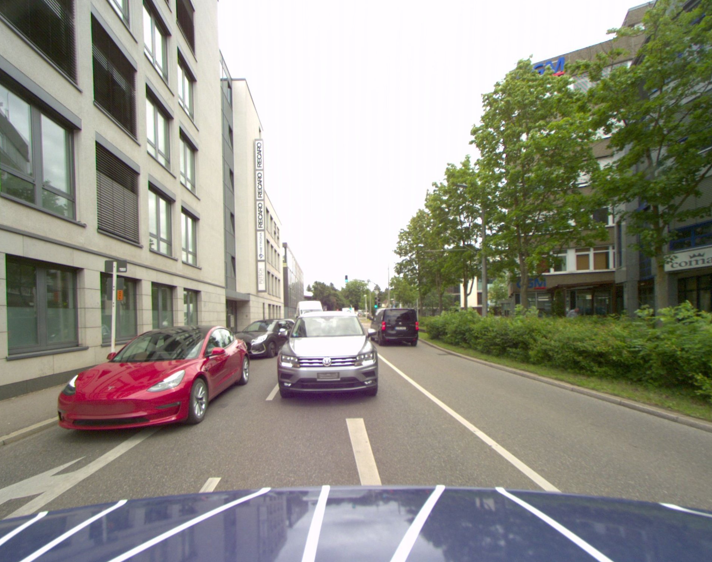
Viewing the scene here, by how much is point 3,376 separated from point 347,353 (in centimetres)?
648

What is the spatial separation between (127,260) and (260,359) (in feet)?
18.5

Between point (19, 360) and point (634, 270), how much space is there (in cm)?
2657

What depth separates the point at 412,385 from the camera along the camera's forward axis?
7.87 meters

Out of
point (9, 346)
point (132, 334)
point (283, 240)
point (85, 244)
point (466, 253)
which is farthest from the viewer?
point (283, 240)

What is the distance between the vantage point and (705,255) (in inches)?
593

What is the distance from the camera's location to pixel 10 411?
5377mm

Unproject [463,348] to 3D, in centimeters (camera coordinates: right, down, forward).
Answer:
(434, 282, 1421)

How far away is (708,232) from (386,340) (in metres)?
13.6

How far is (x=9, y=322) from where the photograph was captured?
6174mm

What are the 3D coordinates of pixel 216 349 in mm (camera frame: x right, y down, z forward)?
(-2752, 1342, 6283)

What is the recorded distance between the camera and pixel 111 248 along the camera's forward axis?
30.4 feet

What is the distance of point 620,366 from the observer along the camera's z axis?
6.74 meters

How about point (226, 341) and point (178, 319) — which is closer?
point (226, 341)

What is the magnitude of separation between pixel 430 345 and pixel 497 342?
6014mm

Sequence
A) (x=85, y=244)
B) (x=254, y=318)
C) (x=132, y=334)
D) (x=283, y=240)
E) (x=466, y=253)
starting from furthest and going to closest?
(x=283, y=240), (x=254, y=318), (x=466, y=253), (x=132, y=334), (x=85, y=244)

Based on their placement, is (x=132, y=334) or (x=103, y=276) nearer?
(x=103, y=276)

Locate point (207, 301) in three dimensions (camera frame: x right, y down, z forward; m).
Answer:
(-7.65, 1.08, 16.71)

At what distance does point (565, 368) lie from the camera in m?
8.05

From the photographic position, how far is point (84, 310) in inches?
313

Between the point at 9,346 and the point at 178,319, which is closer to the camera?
the point at 9,346

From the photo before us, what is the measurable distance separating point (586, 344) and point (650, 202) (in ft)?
25.9

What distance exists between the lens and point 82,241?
26.6 ft
